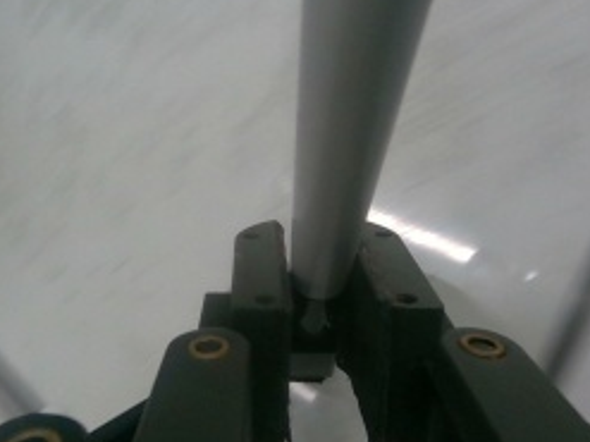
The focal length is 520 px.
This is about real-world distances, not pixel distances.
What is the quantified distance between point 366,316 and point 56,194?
0.148 metres

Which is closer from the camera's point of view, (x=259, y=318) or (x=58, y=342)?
(x=259, y=318)

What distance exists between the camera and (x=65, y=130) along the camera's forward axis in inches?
7.74

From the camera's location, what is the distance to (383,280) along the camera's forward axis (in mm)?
83

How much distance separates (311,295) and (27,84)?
18.8cm

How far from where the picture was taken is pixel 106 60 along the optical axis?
0.196 metres

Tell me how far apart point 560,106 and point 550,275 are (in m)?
0.037

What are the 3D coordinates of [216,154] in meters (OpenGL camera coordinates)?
(-0.024, 0.020, -0.157)

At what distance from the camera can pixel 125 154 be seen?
0.578 ft

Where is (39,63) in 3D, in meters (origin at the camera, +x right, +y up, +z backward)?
(-0.110, 0.068, -0.219)

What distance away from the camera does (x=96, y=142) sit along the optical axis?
186 millimetres

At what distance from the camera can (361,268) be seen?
0.088 metres

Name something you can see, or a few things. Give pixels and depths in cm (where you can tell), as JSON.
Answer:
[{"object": "marker", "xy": [359, 106]}, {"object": "whiteboard", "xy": [123, 130], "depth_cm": 18.1}]

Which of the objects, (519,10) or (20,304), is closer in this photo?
(519,10)

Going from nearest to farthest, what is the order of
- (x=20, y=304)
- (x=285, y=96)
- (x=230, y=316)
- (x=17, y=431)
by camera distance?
(x=17, y=431), (x=230, y=316), (x=285, y=96), (x=20, y=304)

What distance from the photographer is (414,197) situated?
0.125 meters

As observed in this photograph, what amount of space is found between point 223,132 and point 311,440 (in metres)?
0.091

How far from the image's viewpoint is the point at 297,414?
0.108m
